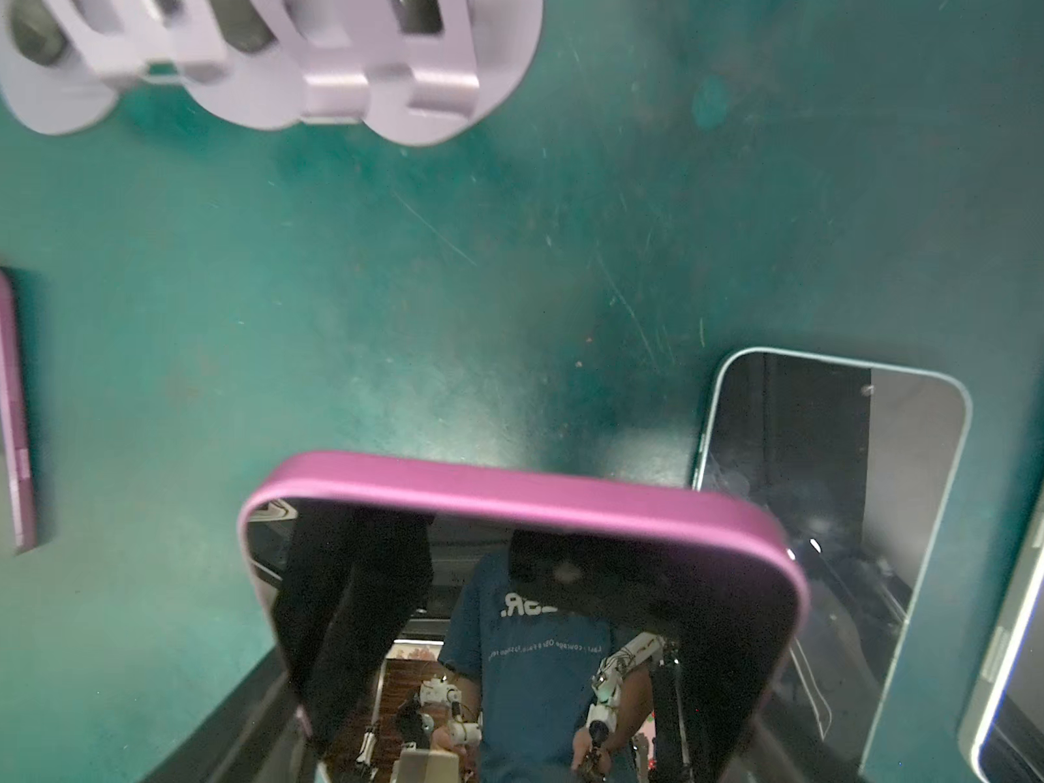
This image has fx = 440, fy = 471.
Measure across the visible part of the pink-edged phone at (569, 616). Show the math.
Physical size ≈ 6.8 cm
Edges: (268, 616), (802, 616)
Size in the image = 802 − 268 = 534 px
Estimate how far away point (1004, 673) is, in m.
0.143
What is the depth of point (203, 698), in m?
0.233
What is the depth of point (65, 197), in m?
0.214
